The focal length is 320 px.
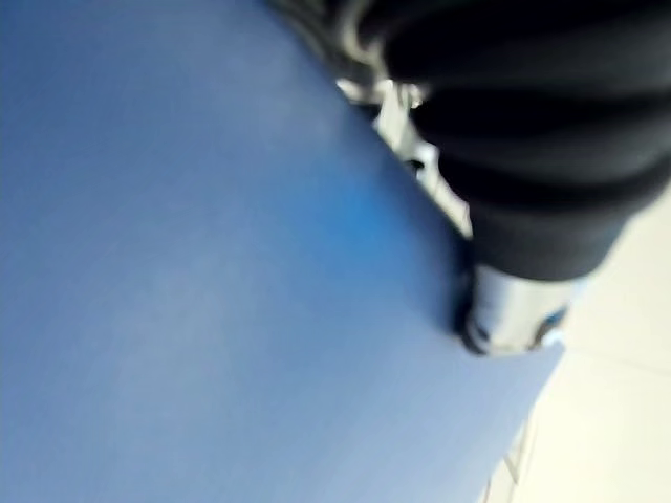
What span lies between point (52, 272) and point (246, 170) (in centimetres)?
3.6

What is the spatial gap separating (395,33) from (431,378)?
108mm

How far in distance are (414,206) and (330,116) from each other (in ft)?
0.11

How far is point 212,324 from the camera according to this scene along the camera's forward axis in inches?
2.60

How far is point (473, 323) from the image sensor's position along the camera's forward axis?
0.10 metres

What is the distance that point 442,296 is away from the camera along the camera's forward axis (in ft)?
0.35

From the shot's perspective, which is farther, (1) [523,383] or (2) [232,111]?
(1) [523,383]

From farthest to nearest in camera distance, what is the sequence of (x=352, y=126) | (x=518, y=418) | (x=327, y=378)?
(x=518, y=418)
(x=327, y=378)
(x=352, y=126)

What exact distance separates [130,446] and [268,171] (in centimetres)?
6.0

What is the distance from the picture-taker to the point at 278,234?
6.9 centimetres

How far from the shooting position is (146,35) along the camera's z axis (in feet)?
0.17

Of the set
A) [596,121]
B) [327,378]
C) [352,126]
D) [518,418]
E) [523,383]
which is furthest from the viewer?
[518,418]

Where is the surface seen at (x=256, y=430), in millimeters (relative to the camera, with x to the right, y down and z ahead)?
(-21, 41, 76)

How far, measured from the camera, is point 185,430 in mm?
65

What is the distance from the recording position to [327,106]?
0.07m

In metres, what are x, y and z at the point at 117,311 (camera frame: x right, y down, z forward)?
(-0.040, 0.010, 0.057)

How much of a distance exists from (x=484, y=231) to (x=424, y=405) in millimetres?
80

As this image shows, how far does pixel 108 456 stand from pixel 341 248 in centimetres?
6.3

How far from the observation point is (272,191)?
0.07 metres

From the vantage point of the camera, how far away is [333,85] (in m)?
0.07

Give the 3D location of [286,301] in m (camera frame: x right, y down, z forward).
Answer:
(-0.014, 0.010, 0.078)
